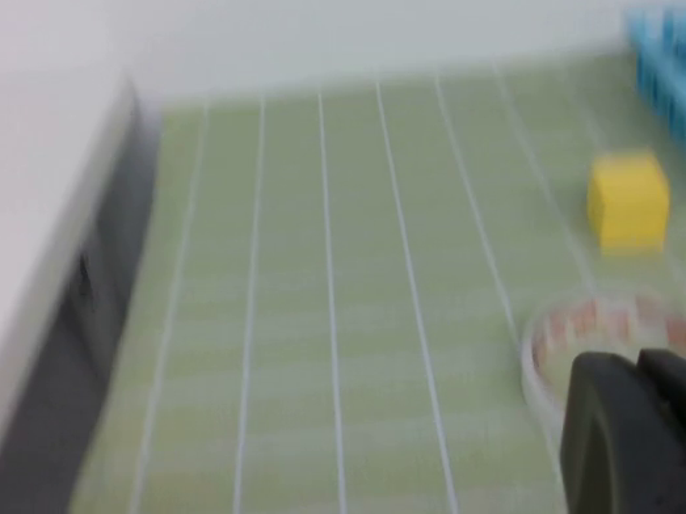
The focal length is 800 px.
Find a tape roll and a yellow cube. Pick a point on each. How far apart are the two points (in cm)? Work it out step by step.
Tape roll: pixel (615, 338), depth ≈ 42.5 cm
Yellow cube: pixel (626, 199), depth ≈ 46.5 cm
Offset in the image plane ≈ 7.7 cm
Depth offset = 46.5 − 42.5 = 4.0 cm
Straight-line distance = √(offset in the image plane² + depth offset²) = √(7.7² + 4.0²) = 8.7 cm
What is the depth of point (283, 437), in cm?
40.0
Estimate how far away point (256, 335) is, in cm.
46.4
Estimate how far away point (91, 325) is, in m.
0.71
